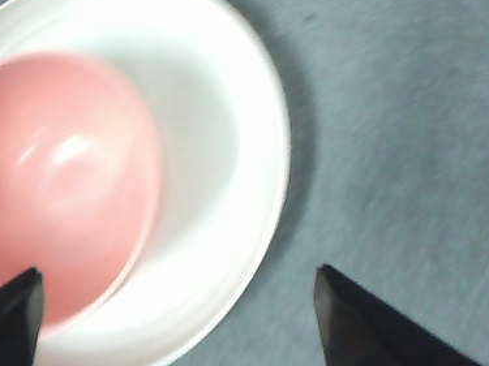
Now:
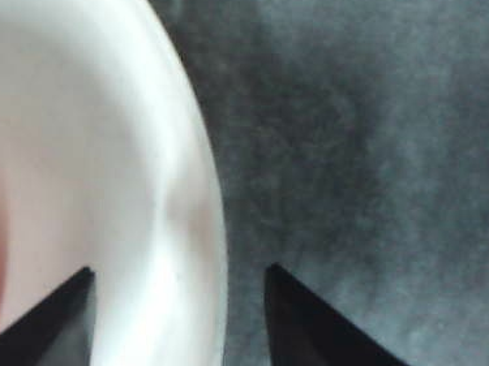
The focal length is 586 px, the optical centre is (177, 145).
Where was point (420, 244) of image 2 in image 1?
[371, 162]
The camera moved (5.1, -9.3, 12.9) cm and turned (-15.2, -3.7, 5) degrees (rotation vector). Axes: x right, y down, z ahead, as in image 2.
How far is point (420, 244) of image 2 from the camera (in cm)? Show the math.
In image 1: (371, 162)
Lens distortion: small
Corrected for the turn = (371, 162) rotated by (15.2, 3.7, -5) degrees = (415, -18)
Parallax in y = -18 - 244 = -262 px
Pixels from centre = -18 - 145 = -163 px
Depth = (focal length × move down - pixels from centre × move ahead) / parallax = (586 × (-9.3) - (-163) × 12.9) / (-262) = (-5449.8 - (-2102.7)) / (-262) = -3347.1 / (-262) = 12.8 cm
